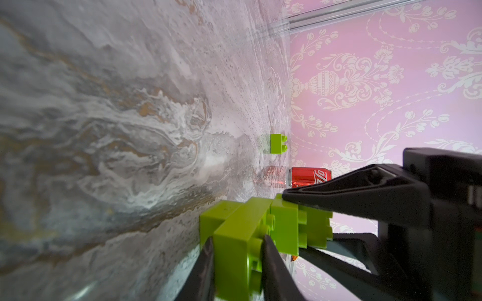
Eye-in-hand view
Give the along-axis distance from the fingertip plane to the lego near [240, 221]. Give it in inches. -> 0.3 inches or so.
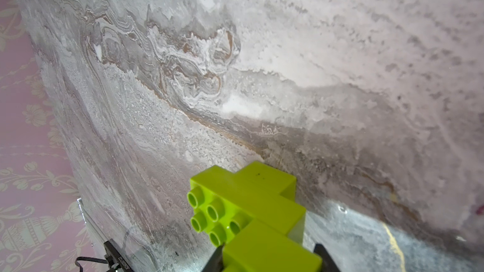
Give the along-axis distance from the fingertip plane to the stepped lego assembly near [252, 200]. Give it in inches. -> 0.7 inches or so.
